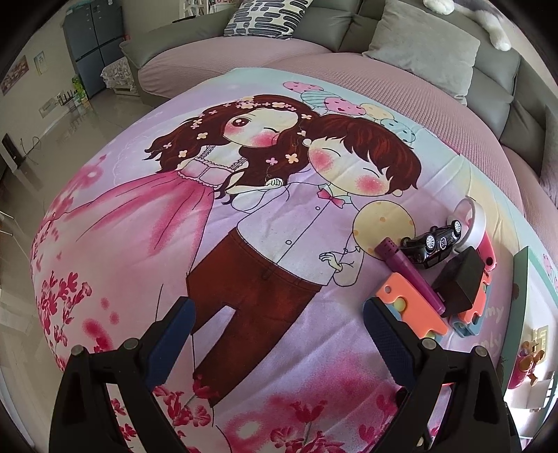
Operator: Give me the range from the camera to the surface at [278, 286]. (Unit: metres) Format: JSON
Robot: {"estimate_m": 0.147}
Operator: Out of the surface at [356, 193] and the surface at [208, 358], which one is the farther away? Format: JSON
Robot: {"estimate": "surface at [356, 193]"}
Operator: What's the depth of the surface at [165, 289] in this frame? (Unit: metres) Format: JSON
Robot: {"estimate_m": 0.140}
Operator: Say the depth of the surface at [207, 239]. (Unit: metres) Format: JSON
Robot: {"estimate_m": 0.159}
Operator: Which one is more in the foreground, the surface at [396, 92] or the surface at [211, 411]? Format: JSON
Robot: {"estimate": "surface at [211, 411]"}
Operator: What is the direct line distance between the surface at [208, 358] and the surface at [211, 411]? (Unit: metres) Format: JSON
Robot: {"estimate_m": 0.039}
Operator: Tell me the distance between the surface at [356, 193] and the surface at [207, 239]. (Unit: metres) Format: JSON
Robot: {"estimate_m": 0.138}
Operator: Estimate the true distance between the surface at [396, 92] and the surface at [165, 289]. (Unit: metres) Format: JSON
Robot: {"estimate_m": 0.539}
